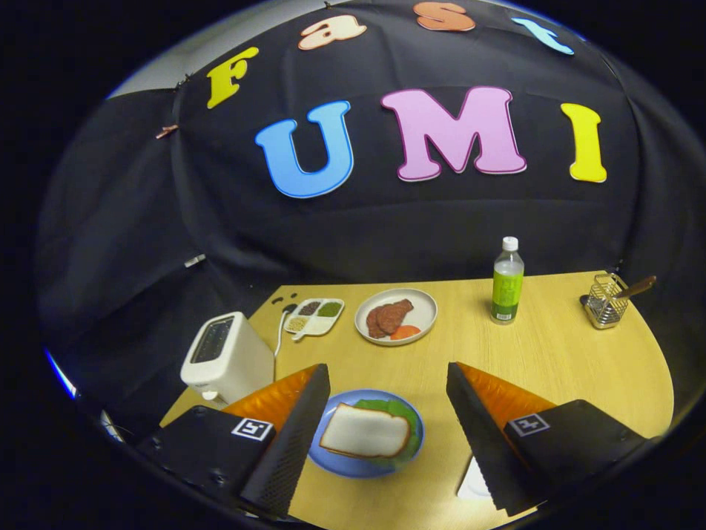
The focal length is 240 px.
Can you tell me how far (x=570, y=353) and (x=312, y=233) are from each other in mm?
811

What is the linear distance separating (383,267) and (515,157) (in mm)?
551

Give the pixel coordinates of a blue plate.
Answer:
(343, 466)

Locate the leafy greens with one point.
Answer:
(395,409)

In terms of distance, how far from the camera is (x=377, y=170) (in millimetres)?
619

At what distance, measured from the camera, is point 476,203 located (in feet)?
1.88

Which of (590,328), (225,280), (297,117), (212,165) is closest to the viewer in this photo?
(590,328)

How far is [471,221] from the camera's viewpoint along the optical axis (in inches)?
23.68

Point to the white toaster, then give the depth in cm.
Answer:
(227, 357), 34.3 cm

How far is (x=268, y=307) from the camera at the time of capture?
0.82 meters

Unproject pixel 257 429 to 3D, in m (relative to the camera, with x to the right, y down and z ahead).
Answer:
(-0.041, 0.071, 0.068)

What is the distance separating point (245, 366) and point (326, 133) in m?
0.69

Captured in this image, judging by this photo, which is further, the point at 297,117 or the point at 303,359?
the point at 297,117

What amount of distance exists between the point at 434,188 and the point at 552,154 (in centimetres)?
37.2

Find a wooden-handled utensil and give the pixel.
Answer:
(638,288)

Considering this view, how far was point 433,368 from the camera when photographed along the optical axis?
404 mm

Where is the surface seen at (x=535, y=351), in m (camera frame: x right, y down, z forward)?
(0.346, 0.192, 0.343)

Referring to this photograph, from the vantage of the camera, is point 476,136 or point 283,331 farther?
point 283,331

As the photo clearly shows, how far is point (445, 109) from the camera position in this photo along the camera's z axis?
0.47 meters

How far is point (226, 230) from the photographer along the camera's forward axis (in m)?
0.95

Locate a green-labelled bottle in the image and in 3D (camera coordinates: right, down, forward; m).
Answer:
(506, 281), at (0.292, 0.035, 0.400)

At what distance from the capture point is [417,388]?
1.221 feet
